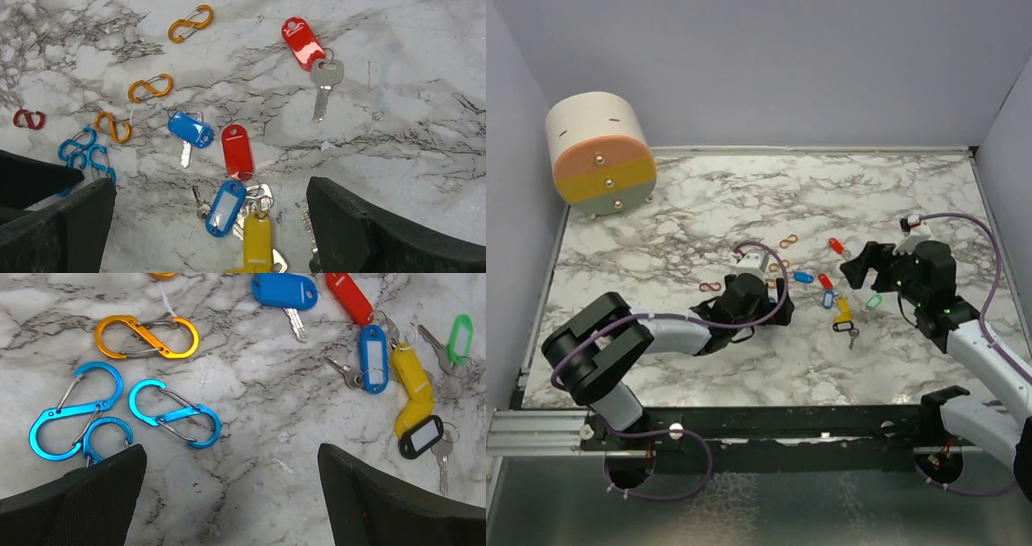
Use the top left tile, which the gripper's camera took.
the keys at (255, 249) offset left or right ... Right 0.03m.
